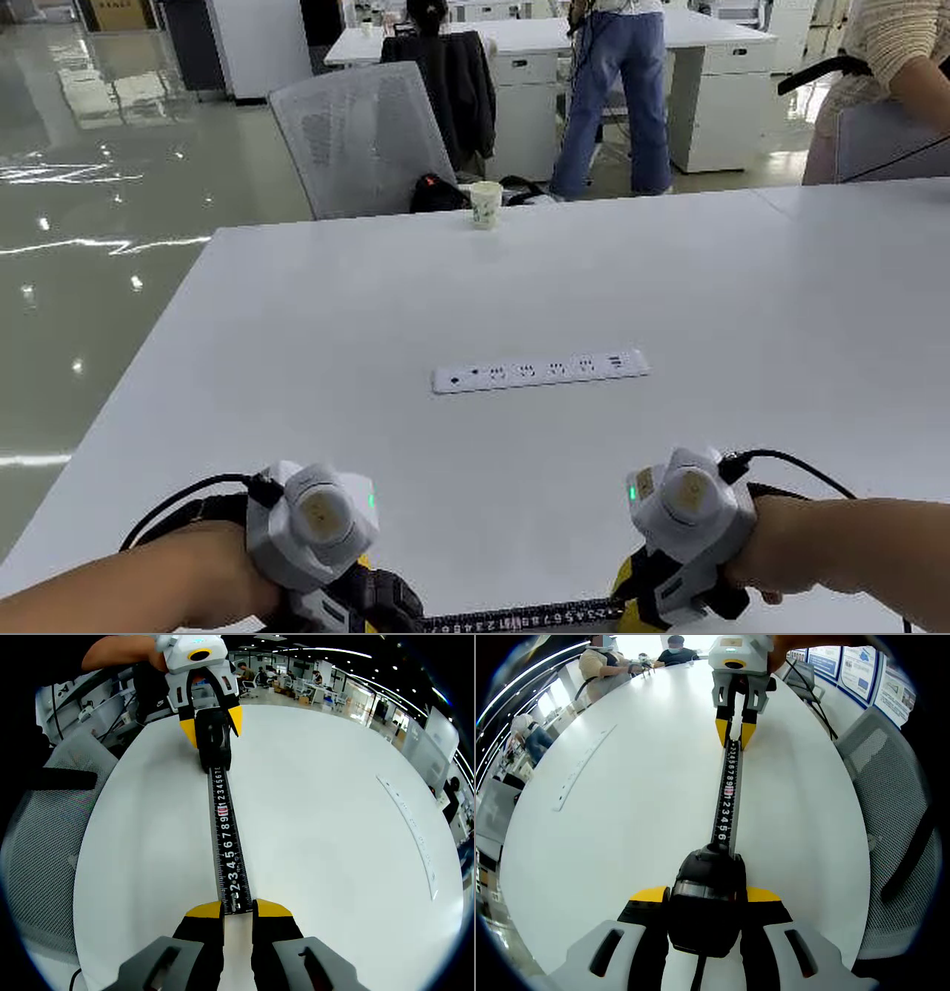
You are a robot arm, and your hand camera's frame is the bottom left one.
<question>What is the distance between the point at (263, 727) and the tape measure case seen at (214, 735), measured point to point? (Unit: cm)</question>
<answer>19.0 cm</answer>
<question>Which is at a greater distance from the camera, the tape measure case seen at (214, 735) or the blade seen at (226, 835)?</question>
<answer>The tape measure case</answer>
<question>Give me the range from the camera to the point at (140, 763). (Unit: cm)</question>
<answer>25.3 cm</answer>
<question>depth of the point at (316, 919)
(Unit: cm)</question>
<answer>11.4 cm</answer>
